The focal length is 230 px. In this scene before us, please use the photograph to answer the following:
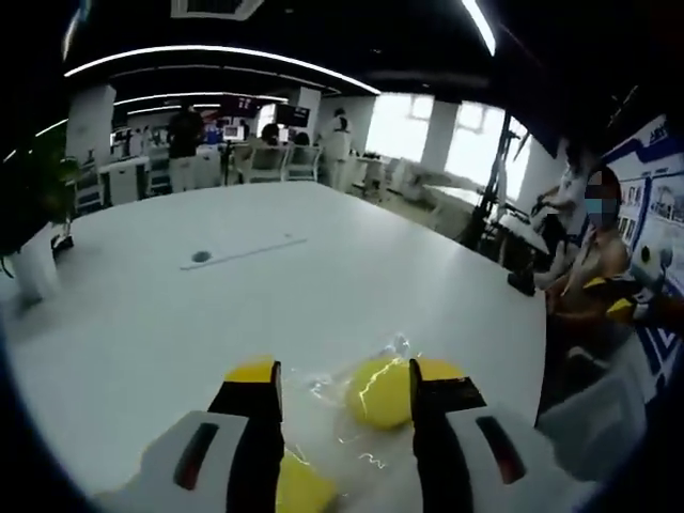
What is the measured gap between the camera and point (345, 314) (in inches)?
12.75

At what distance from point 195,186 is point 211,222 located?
2.323 m

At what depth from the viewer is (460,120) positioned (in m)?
3.741

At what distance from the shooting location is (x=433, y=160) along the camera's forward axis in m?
4.405

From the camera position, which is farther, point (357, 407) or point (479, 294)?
point (479, 294)

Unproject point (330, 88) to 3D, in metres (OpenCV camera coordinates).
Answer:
(-0.411, -4.603, 4.941)

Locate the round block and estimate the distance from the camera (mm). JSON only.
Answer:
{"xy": [379, 390], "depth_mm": 180}

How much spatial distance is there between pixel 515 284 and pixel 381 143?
542.9 cm

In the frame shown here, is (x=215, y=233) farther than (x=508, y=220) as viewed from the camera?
No

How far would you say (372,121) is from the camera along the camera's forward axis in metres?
5.070

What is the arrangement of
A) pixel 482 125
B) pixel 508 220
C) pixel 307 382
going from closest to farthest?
1. pixel 307 382
2. pixel 508 220
3. pixel 482 125

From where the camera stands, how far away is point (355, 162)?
4082 mm

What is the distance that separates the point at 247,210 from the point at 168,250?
0.993 feet

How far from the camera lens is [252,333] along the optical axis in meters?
0.258

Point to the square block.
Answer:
(301, 486)

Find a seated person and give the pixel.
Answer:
(588,278)

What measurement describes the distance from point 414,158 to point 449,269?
4.921 metres

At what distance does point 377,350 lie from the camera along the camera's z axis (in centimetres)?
27.2

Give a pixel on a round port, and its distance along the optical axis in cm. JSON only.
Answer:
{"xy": [203, 257], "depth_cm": 37.9}

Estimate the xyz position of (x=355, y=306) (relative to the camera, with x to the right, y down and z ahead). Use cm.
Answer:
(1.5, 7.7, 34.4)

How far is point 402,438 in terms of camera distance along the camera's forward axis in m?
0.166
